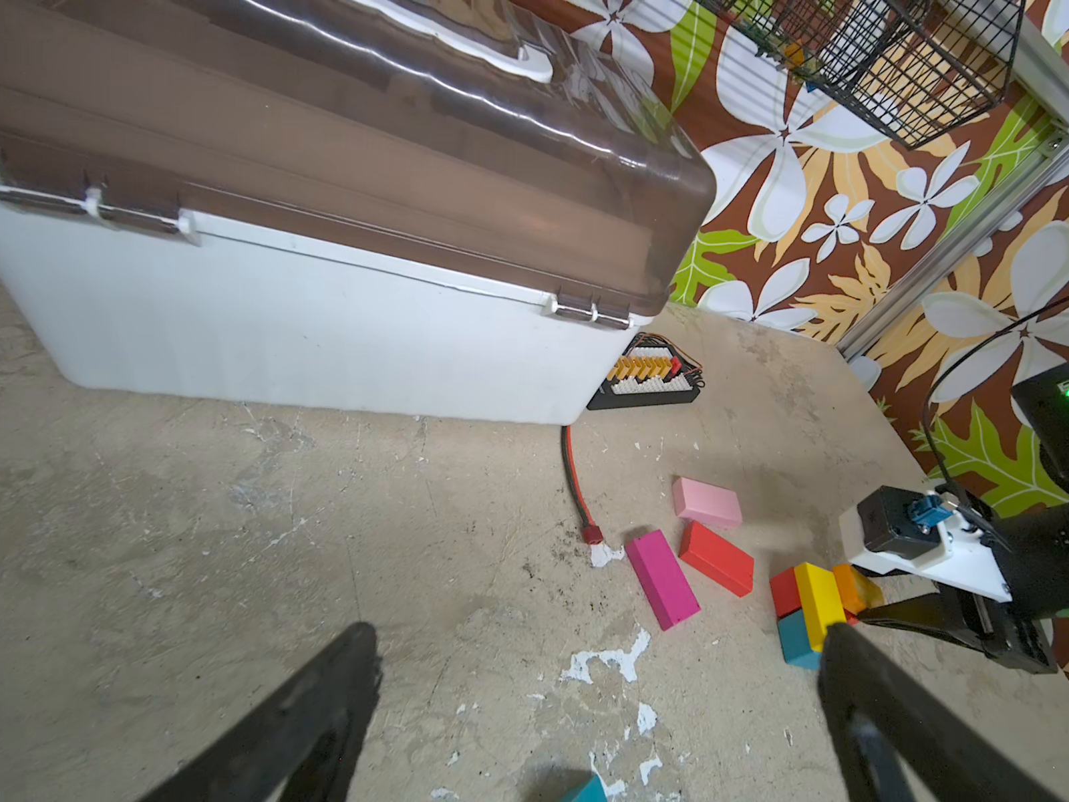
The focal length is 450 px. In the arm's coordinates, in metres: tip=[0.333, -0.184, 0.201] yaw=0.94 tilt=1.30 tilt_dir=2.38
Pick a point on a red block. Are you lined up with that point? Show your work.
Red block: at (707, 553)
Where the gripper would land if lowered straight down: (424, 794)
Gap right in the image ≈ 0.177 m
Gap up in the image ≈ 0.144 m
Image right, in the arm's axes = (cos(yaw), sin(yaw)) = (cos(0.94), sin(0.94)) = (0.590, 0.808)
Image up, in the arm's axes = (-sin(yaw), cos(yaw)) = (-0.808, 0.590)
Move = gap right × image right + gap up × image up = 0.177 × (0.590, 0.808) + 0.144 × (-0.808, 0.590) = (-0.012, 0.228) m
New position = tip + move = (0.333, -0.184) + (-0.012, 0.228) = (0.321, 0.044) m
Length of the move = √((-0.012)² + 0.228²) = 0.228 m
Lined up (within 0.02 m)? 0.228 ≥ 0.02, so no
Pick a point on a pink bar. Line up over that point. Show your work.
Pink bar: at (663, 580)
Where the gripper would land if lowered straight down: (424, 794)
Gap right in the image ≈ 0.134 m
Gap up in the image ≈ 0.115 m
Image right, in the arm's axes = (cos(yaw), sin(yaw)) = (cos(0.94), sin(0.94)) = (0.590, 0.808)
Image up, in the arm's axes = (-sin(yaw), cos(yaw)) = (-0.808, 0.590)
Move = gap right × image right + gap up × image up = 0.134 × (0.590, 0.808) + 0.115 × (-0.808, 0.590) = (-0.014, 0.176) m
New position = tip + move = (0.333, -0.184) + (-0.014, 0.176) = (0.319, -0.008) m
Length of the move = √((-0.014)² + 0.176²) = 0.177 m
Lined up before the move (within 0.02 m)? 0.177 ≥ 0.02, so no
